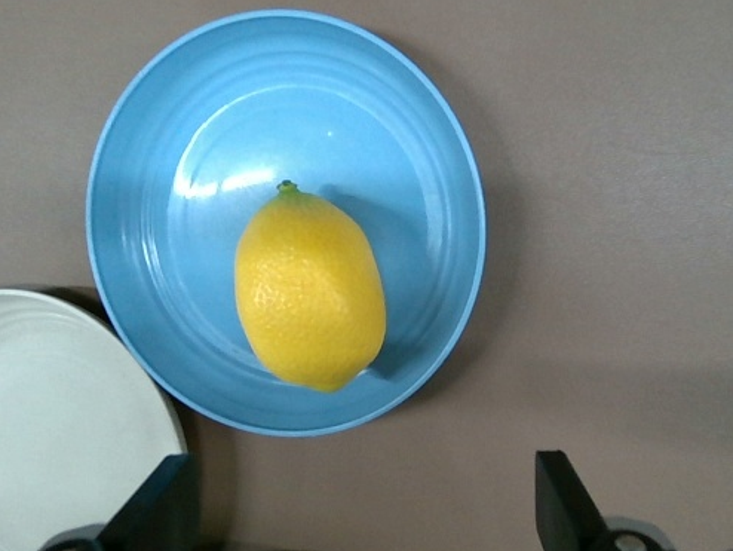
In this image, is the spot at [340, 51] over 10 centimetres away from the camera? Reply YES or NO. YES
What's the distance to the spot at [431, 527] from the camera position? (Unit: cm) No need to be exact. 30
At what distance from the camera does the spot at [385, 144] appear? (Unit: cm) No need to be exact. 27
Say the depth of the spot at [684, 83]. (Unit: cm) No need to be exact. 24
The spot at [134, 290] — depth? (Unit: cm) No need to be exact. 30
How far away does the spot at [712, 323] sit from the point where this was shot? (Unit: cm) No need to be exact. 25
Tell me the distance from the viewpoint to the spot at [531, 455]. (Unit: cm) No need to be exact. 28
